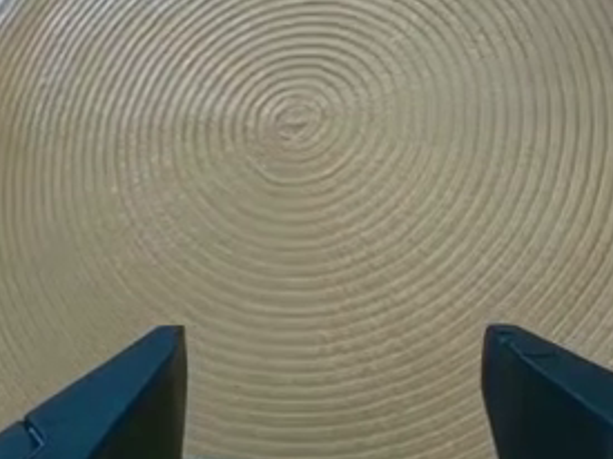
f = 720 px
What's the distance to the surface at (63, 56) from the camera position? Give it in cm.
Approximately 34.4 cm.
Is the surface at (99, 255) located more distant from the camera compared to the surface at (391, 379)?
Yes
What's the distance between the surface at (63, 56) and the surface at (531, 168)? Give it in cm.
Just about 21.9 cm.
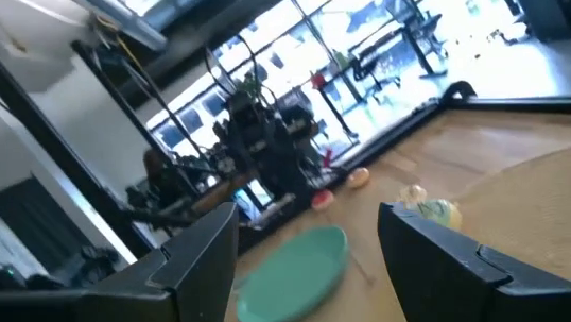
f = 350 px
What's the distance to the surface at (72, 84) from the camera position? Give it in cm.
Approximately 310.7 cm.
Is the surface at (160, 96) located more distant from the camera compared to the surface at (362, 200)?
Yes
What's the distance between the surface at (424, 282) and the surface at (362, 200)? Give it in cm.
Just about 55.8 cm.
